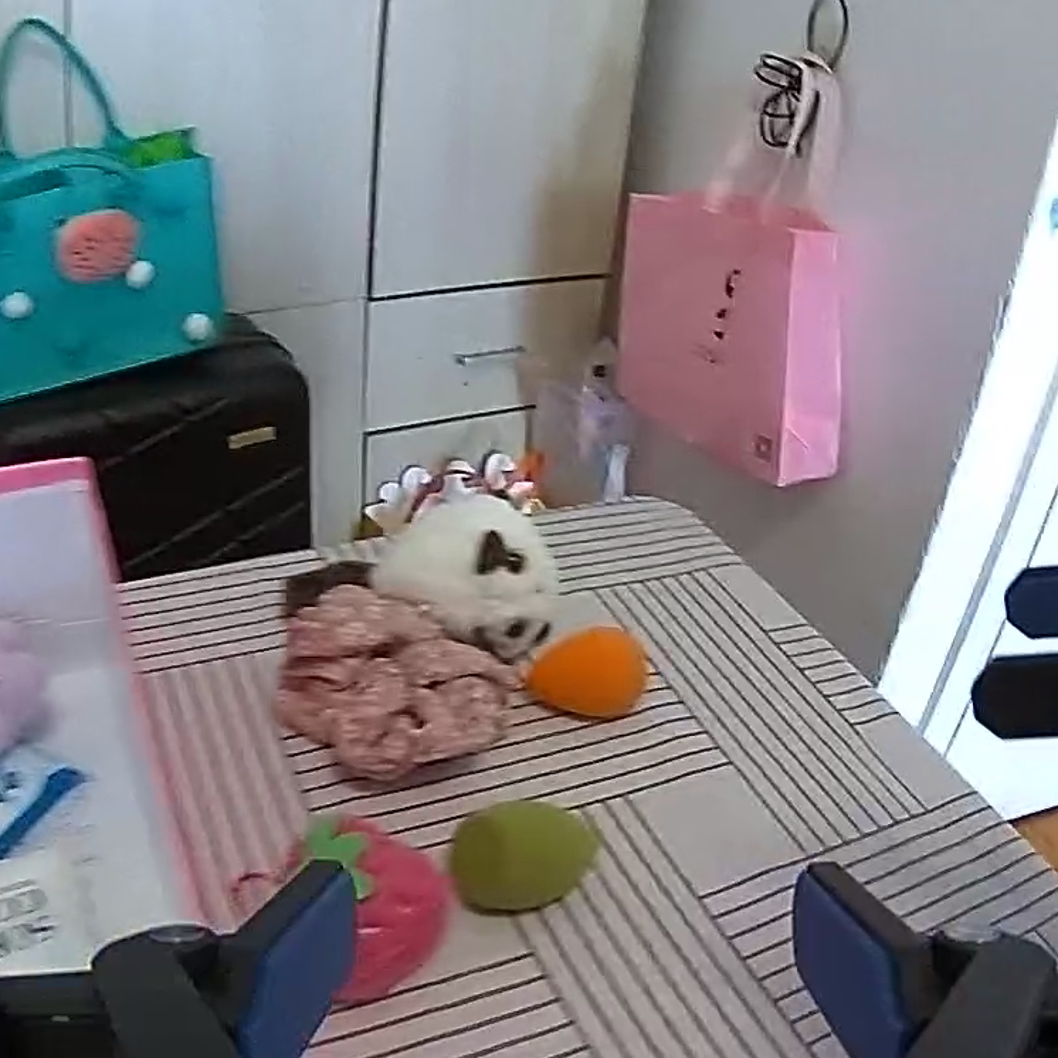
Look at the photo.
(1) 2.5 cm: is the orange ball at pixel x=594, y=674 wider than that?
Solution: yes
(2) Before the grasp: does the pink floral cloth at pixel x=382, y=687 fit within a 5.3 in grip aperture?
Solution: yes
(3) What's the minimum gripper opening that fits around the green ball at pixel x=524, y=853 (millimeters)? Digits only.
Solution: 54
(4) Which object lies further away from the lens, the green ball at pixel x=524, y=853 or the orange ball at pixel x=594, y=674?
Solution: orange ball
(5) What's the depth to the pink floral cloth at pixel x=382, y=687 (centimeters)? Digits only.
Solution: 43.2
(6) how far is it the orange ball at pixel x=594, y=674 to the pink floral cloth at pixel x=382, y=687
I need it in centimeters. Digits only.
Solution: 9.4
